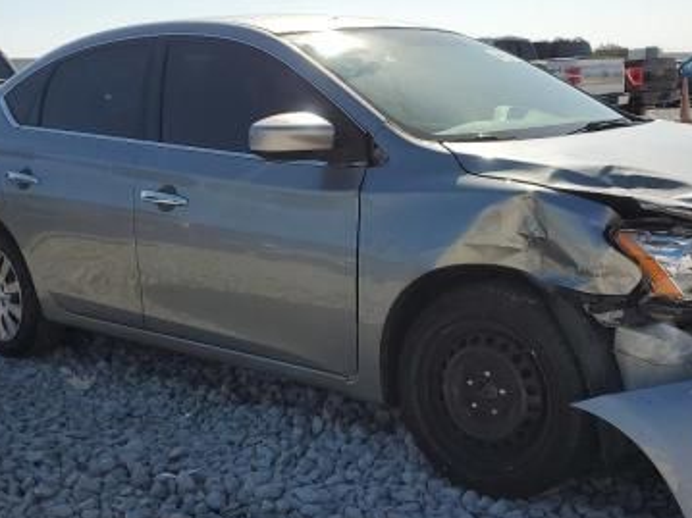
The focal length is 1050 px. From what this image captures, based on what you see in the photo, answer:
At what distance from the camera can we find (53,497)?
3979 millimetres

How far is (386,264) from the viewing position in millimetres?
3772

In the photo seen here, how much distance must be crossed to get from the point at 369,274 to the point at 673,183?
1132 mm

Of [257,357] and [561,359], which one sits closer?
[561,359]

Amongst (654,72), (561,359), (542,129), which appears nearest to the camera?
(561,359)

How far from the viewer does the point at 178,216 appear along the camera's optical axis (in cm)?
452

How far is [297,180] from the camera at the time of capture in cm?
411

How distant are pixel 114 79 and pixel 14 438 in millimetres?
1733

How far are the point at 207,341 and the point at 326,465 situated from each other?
2.79 ft

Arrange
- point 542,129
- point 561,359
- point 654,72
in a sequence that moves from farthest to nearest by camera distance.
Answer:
point 654,72 > point 542,129 > point 561,359

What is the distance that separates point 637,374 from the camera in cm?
322

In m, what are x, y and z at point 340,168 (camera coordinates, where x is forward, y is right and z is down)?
(3.97, -0.02, -0.34)

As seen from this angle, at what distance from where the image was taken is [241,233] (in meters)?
4.27

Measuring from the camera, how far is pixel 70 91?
17.5ft

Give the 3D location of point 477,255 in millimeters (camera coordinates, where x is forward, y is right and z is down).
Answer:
(3520, 443, -13)

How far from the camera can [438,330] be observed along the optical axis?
3640mm

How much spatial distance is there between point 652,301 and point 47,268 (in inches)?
128

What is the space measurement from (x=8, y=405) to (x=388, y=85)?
2399mm

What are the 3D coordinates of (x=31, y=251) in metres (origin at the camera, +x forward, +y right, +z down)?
(5.39, -1.58, -0.04)

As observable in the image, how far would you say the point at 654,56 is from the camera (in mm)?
22671

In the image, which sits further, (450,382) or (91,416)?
(91,416)

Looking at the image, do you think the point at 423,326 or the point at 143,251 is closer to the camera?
the point at 423,326

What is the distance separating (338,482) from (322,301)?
0.68 meters
